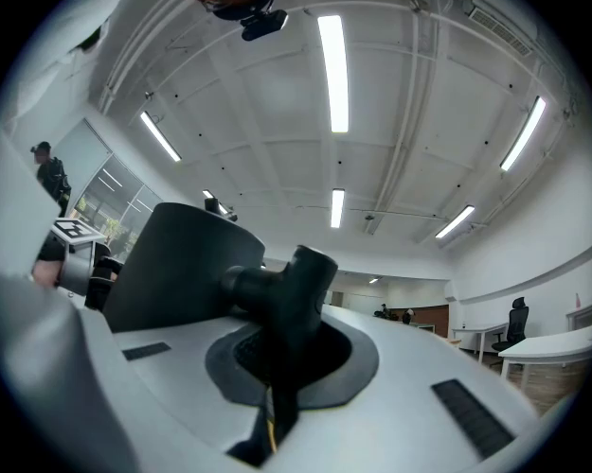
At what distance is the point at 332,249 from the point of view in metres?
4.41

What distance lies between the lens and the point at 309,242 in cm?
465.3

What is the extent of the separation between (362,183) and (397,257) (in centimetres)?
262.7

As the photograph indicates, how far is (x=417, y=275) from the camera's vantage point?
3473 millimetres

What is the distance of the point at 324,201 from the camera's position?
390.8 cm

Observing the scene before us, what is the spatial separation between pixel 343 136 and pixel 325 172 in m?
0.94

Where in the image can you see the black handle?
(289, 287)

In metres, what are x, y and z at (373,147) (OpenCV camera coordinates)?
(1.417, -1.621, 2.151)

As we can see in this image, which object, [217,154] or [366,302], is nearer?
[217,154]

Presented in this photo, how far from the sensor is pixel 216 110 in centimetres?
206.8

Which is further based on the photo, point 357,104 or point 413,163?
point 413,163

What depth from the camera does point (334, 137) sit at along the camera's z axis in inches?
88.31

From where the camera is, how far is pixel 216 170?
3.63 meters

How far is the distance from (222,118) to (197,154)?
150.7 cm

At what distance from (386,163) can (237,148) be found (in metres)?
3.29

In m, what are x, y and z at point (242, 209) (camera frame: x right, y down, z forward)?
(-1.990, -1.008, 5.120)

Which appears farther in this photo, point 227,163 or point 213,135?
point 227,163

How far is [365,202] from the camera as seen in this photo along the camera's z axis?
3457 millimetres
